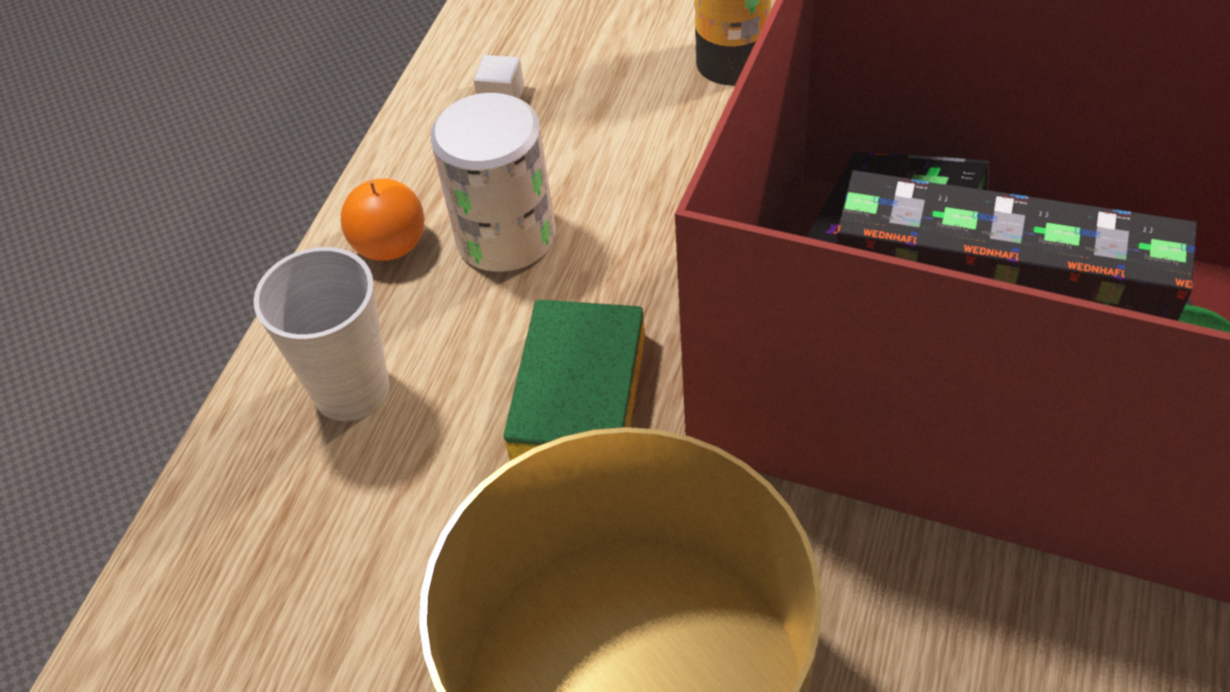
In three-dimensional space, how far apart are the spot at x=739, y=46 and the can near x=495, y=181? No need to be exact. 0.26 meters
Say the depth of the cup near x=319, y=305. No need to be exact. 0.86 meters
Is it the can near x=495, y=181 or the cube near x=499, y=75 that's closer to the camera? the can
